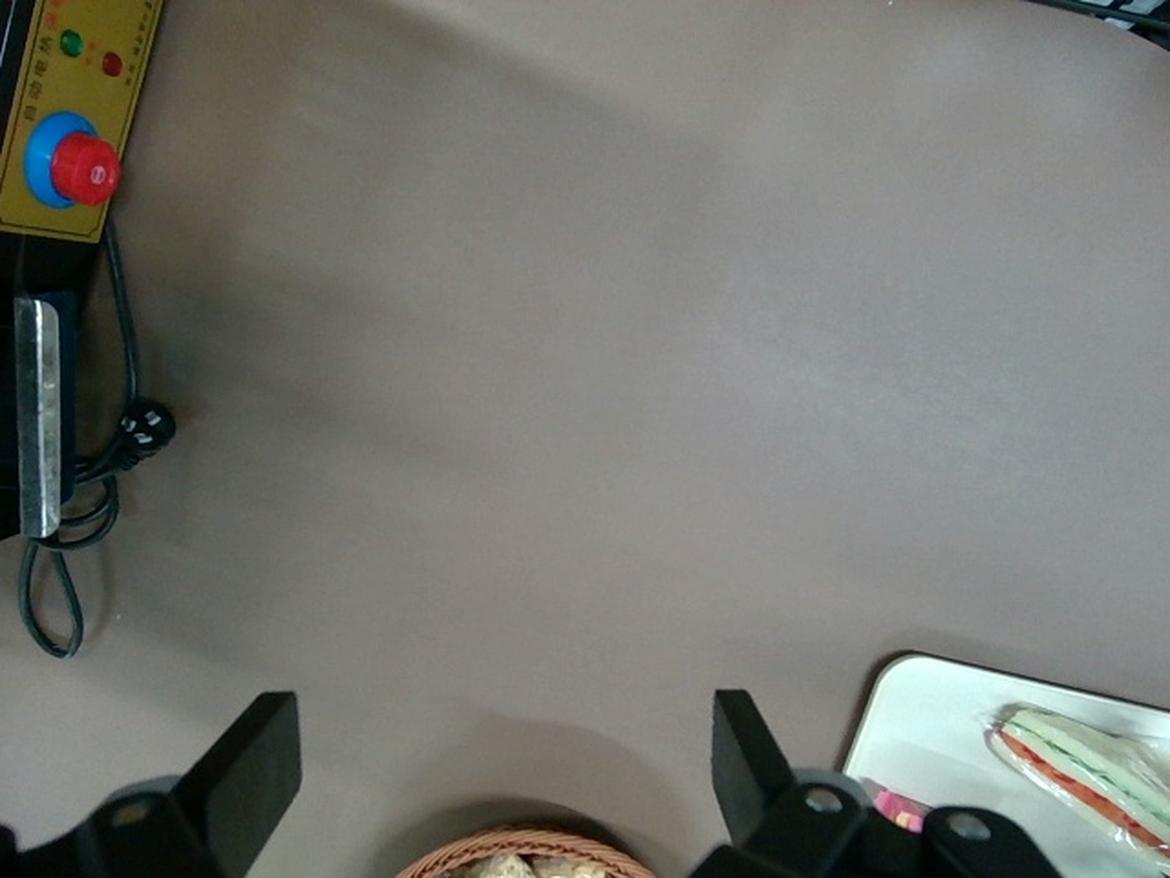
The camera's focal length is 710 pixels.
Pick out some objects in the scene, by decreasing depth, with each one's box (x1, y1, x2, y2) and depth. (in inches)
white tray: [845, 655, 1170, 878]; 21.7 in
wicker basket: [397, 827, 654, 878]; 21.2 in
wrapped sandwich: [989, 706, 1170, 869]; 19.7 in
yellow control box: [0, 0, 163, 241]; 17.2 in

